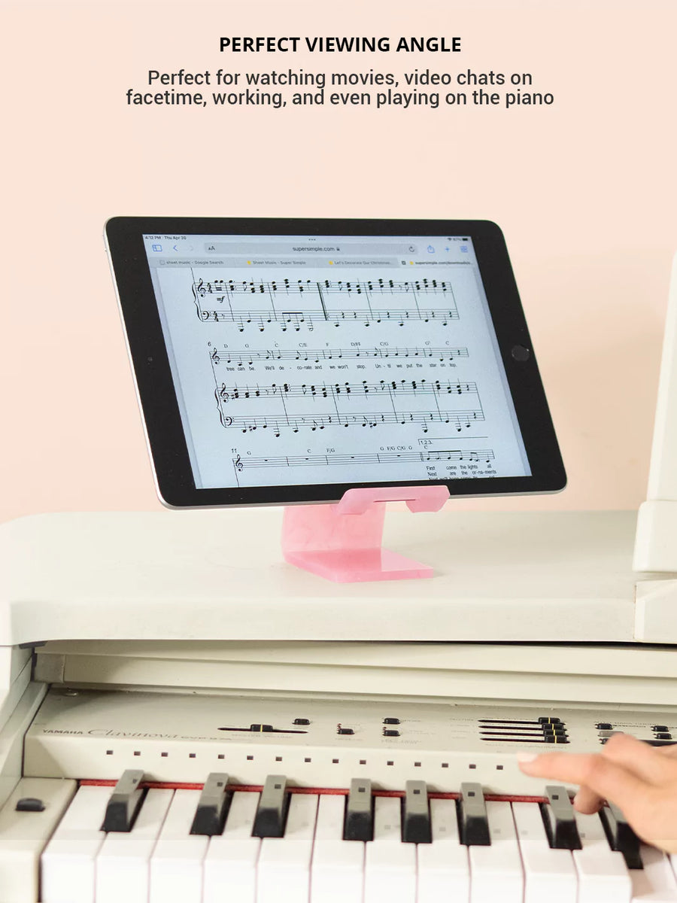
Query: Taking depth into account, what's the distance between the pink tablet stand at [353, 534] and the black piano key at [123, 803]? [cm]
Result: 23.2 centimeters
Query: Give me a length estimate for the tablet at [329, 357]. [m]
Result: 0.251 meters
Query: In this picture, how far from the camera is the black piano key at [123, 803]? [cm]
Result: 87.8 centimeters
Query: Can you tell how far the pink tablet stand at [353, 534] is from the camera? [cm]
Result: 102.6 centimeters
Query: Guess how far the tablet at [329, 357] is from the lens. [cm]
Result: 100.3 centimeters
